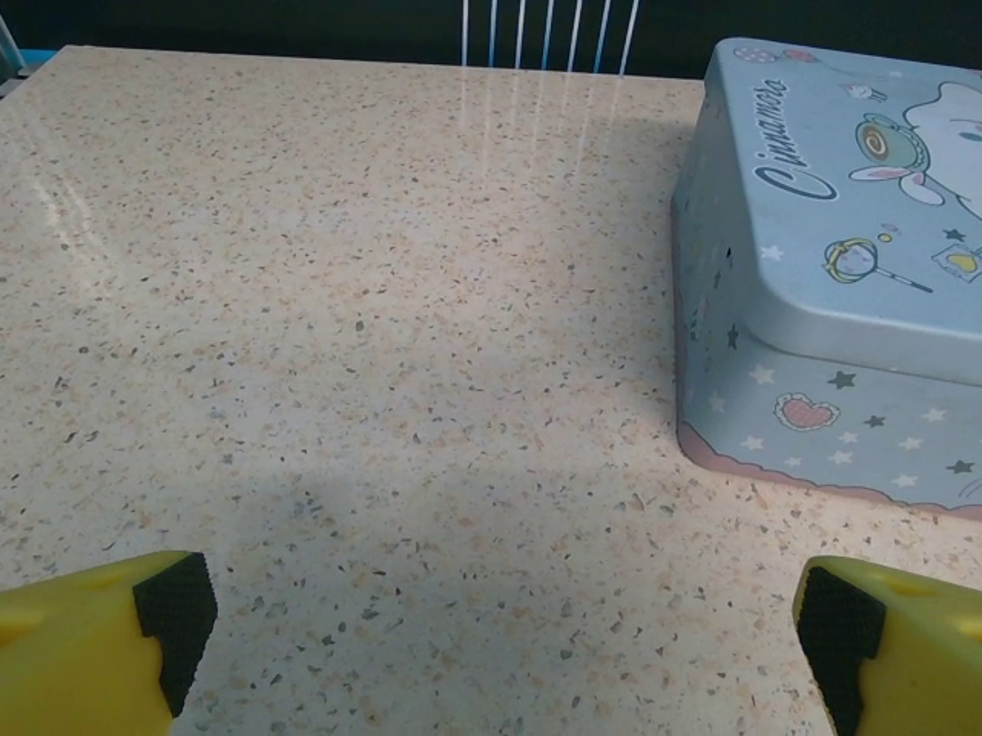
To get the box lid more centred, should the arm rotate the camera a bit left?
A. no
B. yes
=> A
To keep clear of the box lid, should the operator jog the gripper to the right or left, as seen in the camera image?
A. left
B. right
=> A
